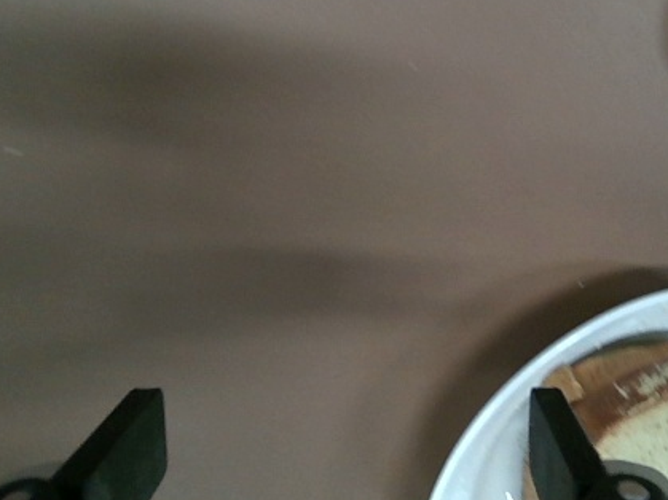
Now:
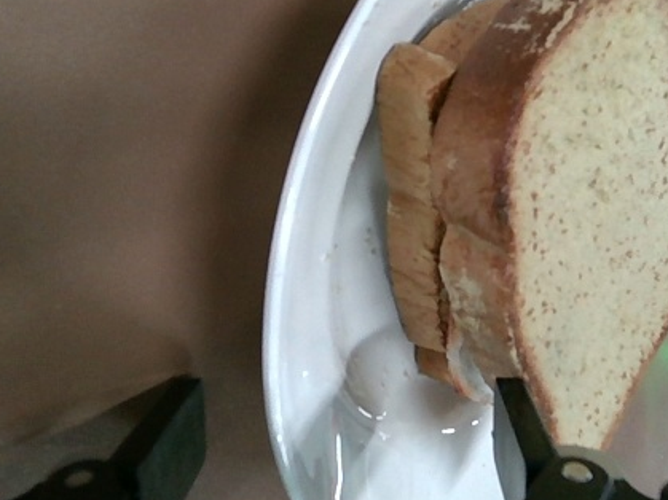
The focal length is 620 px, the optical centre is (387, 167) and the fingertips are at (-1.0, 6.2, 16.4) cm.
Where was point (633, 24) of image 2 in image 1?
out of view
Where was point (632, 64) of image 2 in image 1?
out of view
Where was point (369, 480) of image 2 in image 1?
out of view
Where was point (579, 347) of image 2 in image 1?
out of view
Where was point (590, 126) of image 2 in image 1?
[655, 456]
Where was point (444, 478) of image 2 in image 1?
out of view
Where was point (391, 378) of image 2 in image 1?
out of view
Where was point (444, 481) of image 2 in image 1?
out of view
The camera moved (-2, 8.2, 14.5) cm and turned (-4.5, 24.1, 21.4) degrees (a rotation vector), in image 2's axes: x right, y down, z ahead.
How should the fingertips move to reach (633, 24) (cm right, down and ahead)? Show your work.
Same point in image 1: out of view, so can't triangulate
Estimated depth ≈ 16.1 cm
Right of the camera = (x - centre x) × depth / focal length = (633 - 387) × 16.1 / 620 = 6.4 cm
Down from the camera = (y - centre y) × depth / focal length = (24 - 167) × 16.1 / 620 = -3.7 cm
Offset = (right, down, depth) - fingertips = (6.4, -3.7, 16.1) - (-1.0, 6.2, 16.4) = (7.4, -9.9, -0.3) cm
Between the fingers? no
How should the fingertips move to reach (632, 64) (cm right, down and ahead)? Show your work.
Same point in image 1: out of view, so can't triangulate
Estimated depth ≈ 16.4 cm
Right of the camera = (x - centre x) × depth / focal length = (632 - 387) × 16.4 / 620 = 6.5 cm
Down from the camera = (y - centre y) × depth / focal length = (64 - 167) × 16.4 / 620 = -2.7 cm
Offset = (right, down, depth) - fingertips = (6.5, -2.7, 16.4) - (-1.0, 6.2, 16.4) = (7.5, -8.9, 0.0) cm
Between the fingers? no
